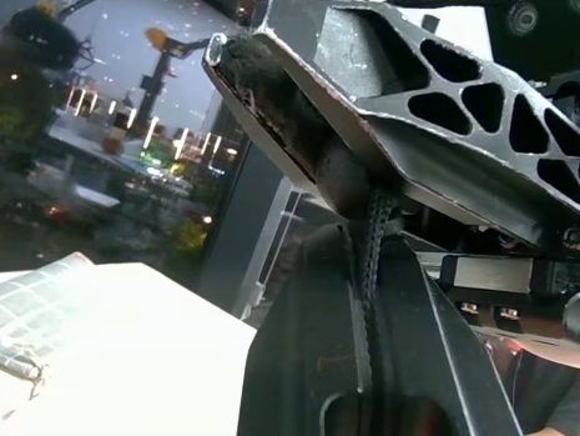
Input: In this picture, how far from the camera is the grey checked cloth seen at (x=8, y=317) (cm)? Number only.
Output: 46.8
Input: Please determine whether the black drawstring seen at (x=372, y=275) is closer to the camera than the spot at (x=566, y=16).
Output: Yes
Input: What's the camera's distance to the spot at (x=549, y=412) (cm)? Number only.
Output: 91.8
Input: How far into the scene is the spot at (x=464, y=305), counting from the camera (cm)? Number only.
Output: 11.2
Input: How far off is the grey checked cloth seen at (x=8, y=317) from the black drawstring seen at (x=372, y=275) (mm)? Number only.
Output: 494
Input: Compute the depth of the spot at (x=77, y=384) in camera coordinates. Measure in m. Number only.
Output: 0.445
